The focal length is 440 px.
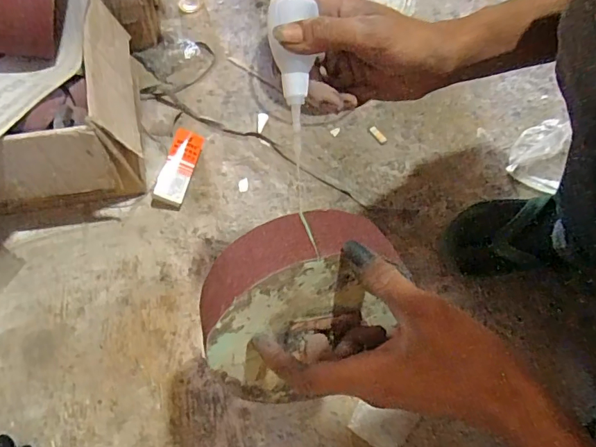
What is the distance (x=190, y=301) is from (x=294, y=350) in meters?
0.296

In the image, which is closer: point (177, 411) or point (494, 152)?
point (177, 411)

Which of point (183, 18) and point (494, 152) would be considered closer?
point (494, 152)

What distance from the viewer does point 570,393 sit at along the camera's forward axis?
1.674 feet

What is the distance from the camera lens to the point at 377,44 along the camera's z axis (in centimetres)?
27.3

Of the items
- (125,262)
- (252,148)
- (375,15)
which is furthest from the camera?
(252,148)

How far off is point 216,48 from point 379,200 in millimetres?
368

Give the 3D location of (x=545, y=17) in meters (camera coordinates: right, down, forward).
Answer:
(0.186, -0.155, 0.331)

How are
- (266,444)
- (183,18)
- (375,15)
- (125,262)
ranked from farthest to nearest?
(183,18) → (125,262) → (266,444) → (375,15)

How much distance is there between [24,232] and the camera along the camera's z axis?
603 mm

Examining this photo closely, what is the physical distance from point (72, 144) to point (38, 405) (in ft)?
1.036

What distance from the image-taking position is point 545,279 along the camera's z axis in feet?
1.779

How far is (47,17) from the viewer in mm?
510

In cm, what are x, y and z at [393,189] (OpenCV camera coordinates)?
(13.5, -4.9, 62.6)

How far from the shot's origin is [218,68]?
0.707 meters

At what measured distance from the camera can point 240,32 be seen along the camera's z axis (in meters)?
0.735

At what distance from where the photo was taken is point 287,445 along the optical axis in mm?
512

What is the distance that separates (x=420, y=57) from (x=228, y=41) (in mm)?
522

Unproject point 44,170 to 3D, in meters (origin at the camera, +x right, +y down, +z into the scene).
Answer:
(-0.287, -0.060, 0.500)

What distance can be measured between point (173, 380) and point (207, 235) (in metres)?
0.190

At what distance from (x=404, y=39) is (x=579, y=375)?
1.508ft

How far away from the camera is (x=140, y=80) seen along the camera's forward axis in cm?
68.3
